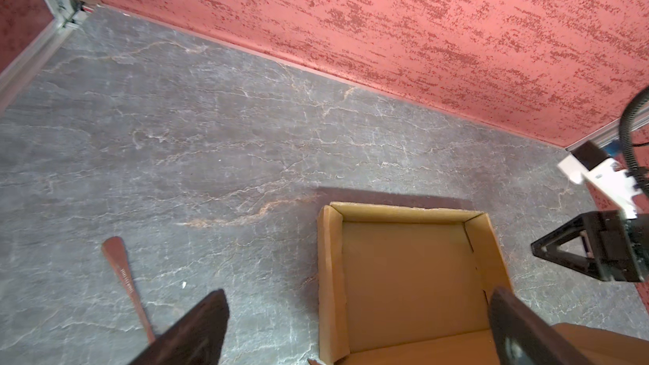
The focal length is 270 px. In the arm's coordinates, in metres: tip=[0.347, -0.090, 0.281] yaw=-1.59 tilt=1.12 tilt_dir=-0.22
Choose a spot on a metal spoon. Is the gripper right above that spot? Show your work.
Metal spoon: pixel (124, 277)
Going straight down, the gripper lands at: (268, 334)
Error right in the picture ≈ -0.154 m
Error up in the picture ≈ 0.045 m
Picture right, in the arm's axes = (cos(yaw), sin(yaw)) = (cos(-1.59), sin(-1.59)) = (-0.019, -1.000)
Picture up, in the arm's axes = (-sin(yaw), cos(yaw)) = (1.000, -0.019)
Move = error right × picture right + error up × picture up = -0.154 × (-0.019, -1.000) + 0.045 × (1.000, -0.019) = (0.048, 0.153) m
Goal = tip + move = (0.347, -0.090) + (0.048, 0.153) = (0.395, 0.063) m
Length of the move = √(0.048² + 0.153²) = 0.160 m
Lined up (within 0.02 m)? 0.160 ≥ 0.02, so no
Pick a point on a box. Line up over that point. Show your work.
Box: pixel (409, 277)
Going straight down, the gripper lands at: (268, 334)
Error right in the picture ≈ 0.192 m
Error up in the picture ≈ 0.069 m
Picture right, in the arm's axes = (cos(yaw), sin(yaw)) = (cos(-1.59), sin(-1.59)) = (-0.019, -1.000)
Picture up, in the arm's axes = (-sin(yaw), cos(yaw)) = (1.000, -0.019)
Move = error right × picture right + error up × picture up = 0.192 × (-0.019, -1.000) + 0.069 × (1.000, -0.019) = (0.065, -0.193) m
Goal = tip + move = (0.347, -0.090) + (0.065, -0.193) = (0.412, -0.283) m
Length of the move = √(0.065² + (-0.193)²) = 0.204 m
Lined up before moving (within 0.02 m)? 0.204 ≥ 0.02, so no
